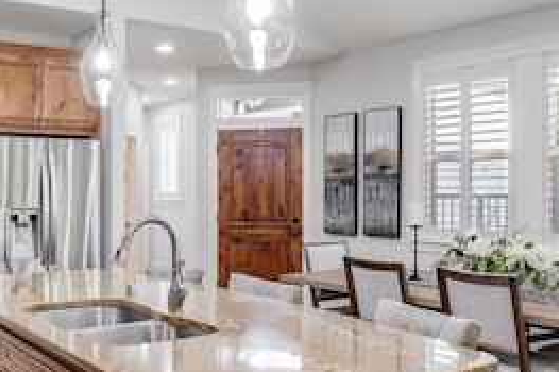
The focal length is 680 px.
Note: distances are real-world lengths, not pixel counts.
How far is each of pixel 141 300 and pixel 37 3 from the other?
2777 millimetres

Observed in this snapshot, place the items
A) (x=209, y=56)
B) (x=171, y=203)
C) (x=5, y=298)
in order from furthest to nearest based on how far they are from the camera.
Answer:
(x=171, y=203) → (x=209, y=56) → (x=5, y=298)

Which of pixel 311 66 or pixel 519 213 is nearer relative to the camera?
pixel 519 213

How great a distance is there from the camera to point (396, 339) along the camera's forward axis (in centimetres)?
219

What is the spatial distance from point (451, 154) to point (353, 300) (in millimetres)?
2074

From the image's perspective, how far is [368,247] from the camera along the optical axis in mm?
6320

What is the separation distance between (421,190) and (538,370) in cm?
248

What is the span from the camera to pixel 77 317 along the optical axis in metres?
2.75

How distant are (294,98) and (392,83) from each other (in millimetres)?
1073

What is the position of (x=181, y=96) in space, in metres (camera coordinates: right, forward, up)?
(-1.27, 8.61, 1.13)

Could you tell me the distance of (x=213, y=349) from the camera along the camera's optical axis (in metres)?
1.97

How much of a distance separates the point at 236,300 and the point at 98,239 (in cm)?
253

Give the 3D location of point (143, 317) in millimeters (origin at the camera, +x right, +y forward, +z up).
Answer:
(-548, 2670, -528)

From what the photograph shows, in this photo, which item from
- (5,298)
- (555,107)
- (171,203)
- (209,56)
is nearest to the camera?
(5,298)

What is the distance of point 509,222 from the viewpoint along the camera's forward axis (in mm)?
5501

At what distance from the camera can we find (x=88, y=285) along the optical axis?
309 centimetres

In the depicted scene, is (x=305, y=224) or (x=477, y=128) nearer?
(x=477, y=128)

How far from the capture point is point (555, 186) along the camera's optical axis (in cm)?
525

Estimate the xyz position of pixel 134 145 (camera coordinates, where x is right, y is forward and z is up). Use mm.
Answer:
(-2020, 9270, 559)

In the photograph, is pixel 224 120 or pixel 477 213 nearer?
pixel 477 213

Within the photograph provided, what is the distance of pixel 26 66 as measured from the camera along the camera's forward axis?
15.7 ft

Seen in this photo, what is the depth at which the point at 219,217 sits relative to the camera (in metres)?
6.88

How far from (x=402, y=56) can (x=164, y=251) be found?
4.31 meters
